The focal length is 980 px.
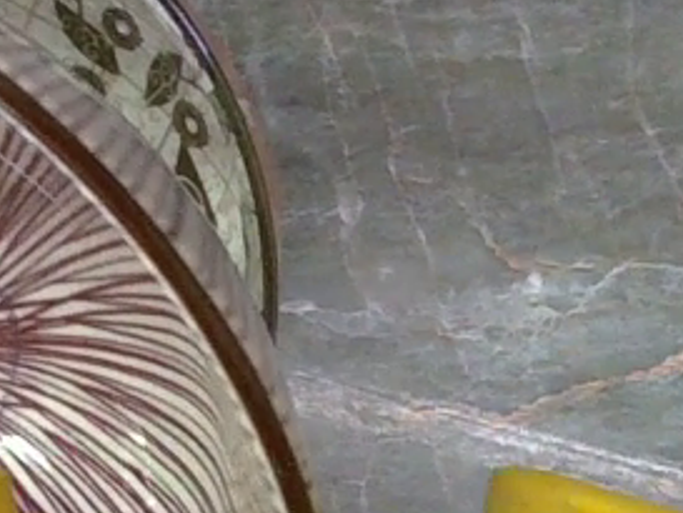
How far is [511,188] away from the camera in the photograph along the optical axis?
175 millimetres

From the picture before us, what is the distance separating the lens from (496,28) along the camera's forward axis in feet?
0.550

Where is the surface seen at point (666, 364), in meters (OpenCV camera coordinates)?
(0.055, 0.018, 0.177)

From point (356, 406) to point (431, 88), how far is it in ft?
0.206

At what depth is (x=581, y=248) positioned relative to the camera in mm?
175

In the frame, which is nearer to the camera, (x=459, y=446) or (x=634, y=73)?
(x=634, y=73)

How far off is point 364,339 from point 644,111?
6.5cm

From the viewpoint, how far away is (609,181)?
6.72 inches

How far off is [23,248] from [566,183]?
0.100 m

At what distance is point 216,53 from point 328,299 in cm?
5.1

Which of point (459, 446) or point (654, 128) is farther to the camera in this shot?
point (459, 446)

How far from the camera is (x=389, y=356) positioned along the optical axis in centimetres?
18.9

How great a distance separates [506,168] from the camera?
0.571ft

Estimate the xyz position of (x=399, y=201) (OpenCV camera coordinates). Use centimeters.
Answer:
(1.0, -1.0, 18.0)

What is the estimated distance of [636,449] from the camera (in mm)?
182

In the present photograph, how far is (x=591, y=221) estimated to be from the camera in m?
0.173

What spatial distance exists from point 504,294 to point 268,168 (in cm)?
4.8

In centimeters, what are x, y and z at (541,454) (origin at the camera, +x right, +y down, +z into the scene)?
(3.6, 3.5, 18.7)

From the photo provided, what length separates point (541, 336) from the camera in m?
0.181

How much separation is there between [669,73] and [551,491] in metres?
0.098
